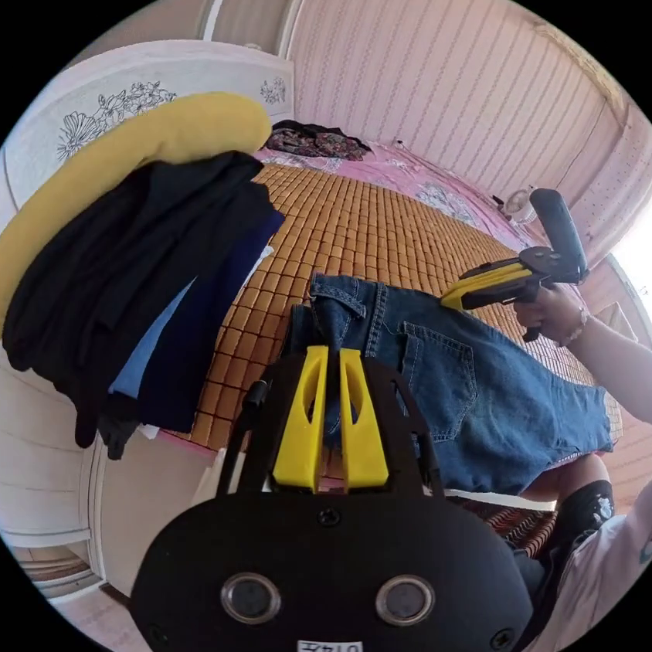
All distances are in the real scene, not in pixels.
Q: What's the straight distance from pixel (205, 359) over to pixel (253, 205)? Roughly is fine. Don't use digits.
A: eighteen centimetres
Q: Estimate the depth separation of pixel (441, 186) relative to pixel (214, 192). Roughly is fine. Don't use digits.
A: seventy centimetres
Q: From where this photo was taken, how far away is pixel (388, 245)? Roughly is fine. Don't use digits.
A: forty-four centimetres
